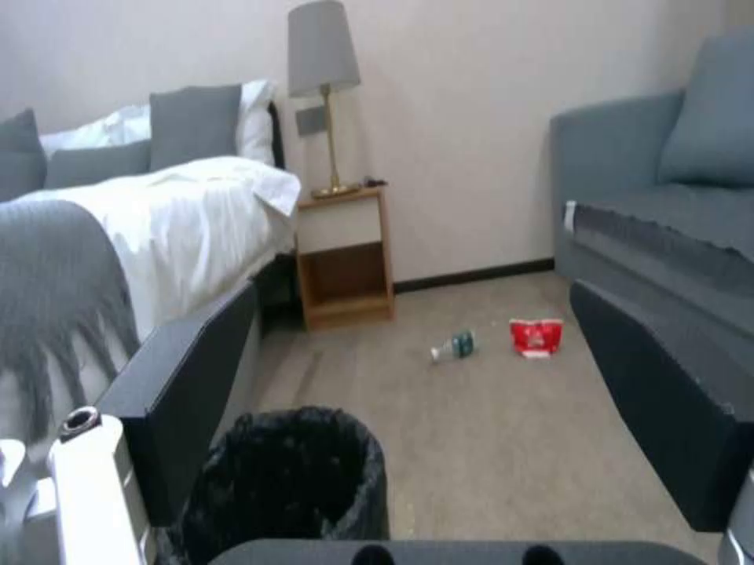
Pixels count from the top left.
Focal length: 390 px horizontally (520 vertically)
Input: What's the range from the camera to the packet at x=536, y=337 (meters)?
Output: roughly 1.237 m
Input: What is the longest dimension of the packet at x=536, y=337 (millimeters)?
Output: roughly 152 mm
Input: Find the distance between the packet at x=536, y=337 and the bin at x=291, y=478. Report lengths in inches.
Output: roughly 36.3 in
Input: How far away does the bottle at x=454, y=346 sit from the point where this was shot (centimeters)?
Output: roughly 130.9 cm
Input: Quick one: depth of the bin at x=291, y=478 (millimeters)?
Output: roughly 582 mm
